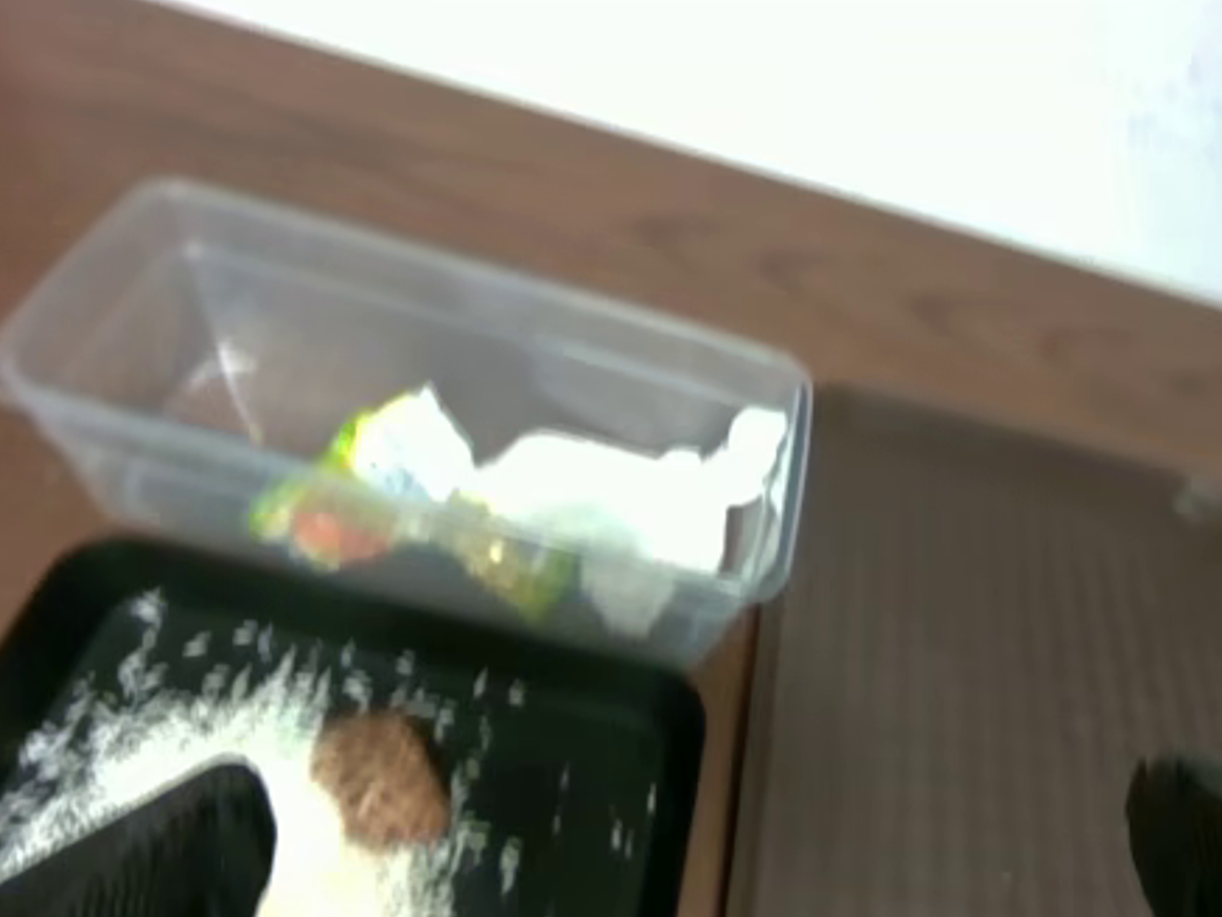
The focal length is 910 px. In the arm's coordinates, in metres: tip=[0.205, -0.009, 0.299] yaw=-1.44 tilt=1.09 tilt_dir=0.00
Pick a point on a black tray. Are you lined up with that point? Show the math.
Black tray: pixel (606, 722)
Going straight down, the gripper lands: below the image
Offset right in the image ≈ 0.029 m
Offset up in the image ≈ 0.119 m
Image right, in the arm's axes = (cos(yaw), sin(yaw)) = (cos(-1.44), sin(-1.44)) = (0.130, -0.991)
Image up, in the arm's axes = (-sin(yaw), cos(yaw)) = (0.991, 0.130)
Move = offset right × image right + offset up × image up = 0.029 × (0.130, -0.991) + 0.119 × (0.991, 0.130) = (0.122, -0.013) m
Target = tip + move = (0.205, -0.009) + (0.122, -0.013) = (0.327, -0.022) m
Distance to move = √(0.122² + (-0.013)²) = 0.123 m
Lined up (within 0.02 m)? 0.123 ≥ 0.02, so no
